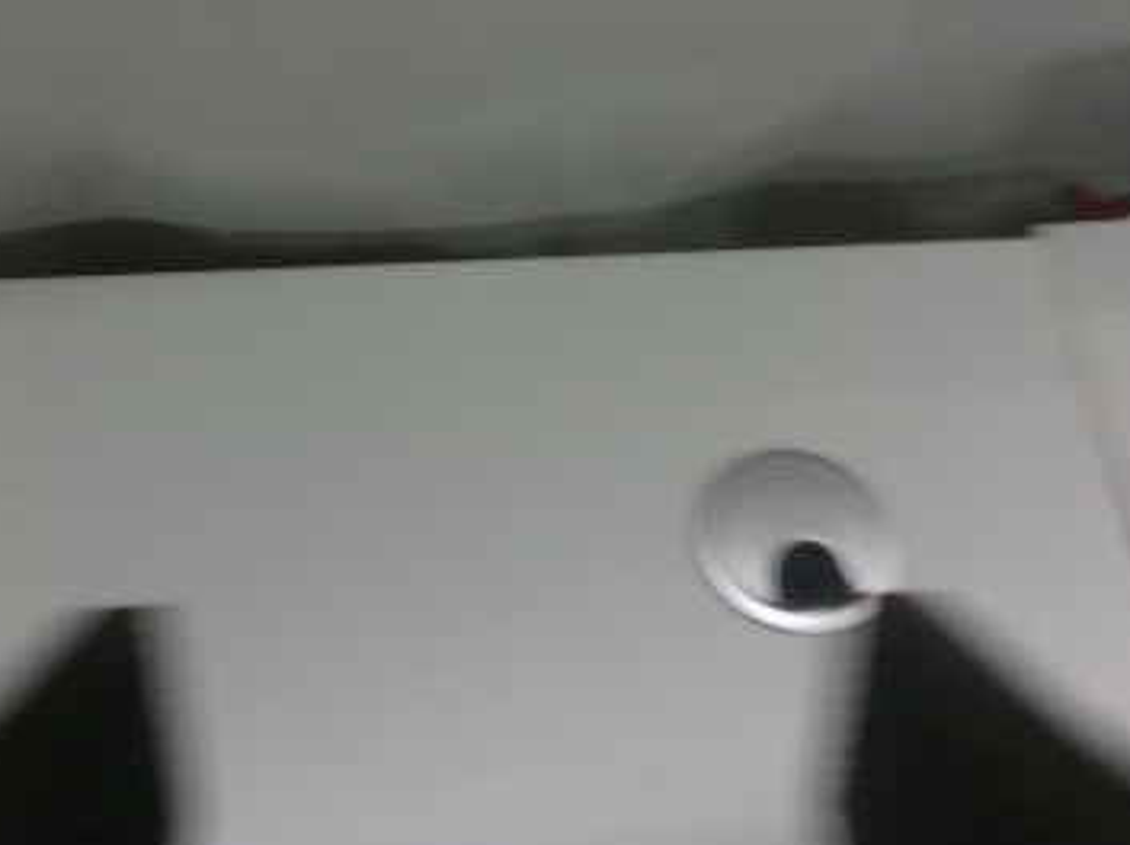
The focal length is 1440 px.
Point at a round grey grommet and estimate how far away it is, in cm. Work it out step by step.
Position in the image: (792, 542)
Edges: (723, 473), (866, 616)
Span in pixels = √((866 - 723)² + (616 - 473)²) = 202 px
True span ≈ 5.5 cm
Distance = focal length · true span / span in pixels = 1440 · 5.5 / 202 = 39.2 cm
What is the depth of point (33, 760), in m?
0.109
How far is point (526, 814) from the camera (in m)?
0.371
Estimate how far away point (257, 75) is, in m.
0.415
